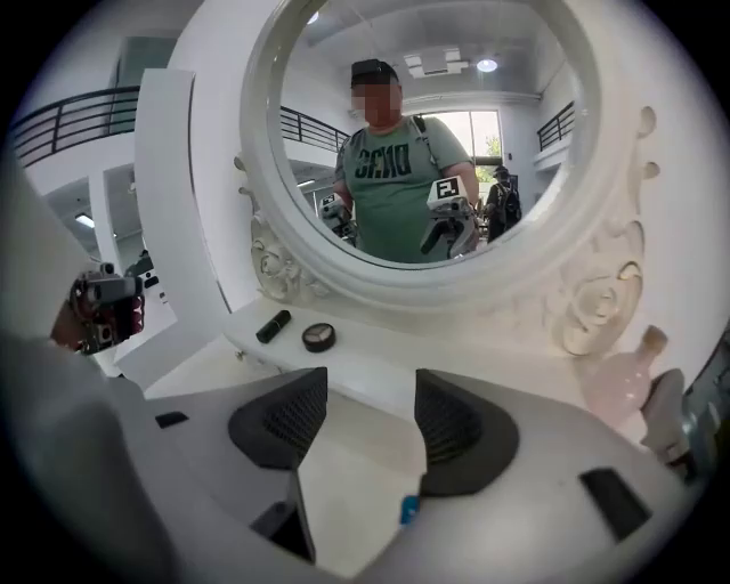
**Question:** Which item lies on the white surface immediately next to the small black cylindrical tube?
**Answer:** A small round compact

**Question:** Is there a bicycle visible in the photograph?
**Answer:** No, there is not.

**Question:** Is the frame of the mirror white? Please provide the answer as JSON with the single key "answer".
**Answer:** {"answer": "yes"}

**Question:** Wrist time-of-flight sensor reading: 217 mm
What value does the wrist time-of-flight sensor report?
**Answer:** The wrist time-of-flight sensor reports 217 mm.

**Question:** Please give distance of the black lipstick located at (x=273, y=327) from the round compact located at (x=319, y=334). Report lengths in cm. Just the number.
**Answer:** 9.8

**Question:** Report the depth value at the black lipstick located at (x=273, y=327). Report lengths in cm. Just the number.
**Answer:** 27.3

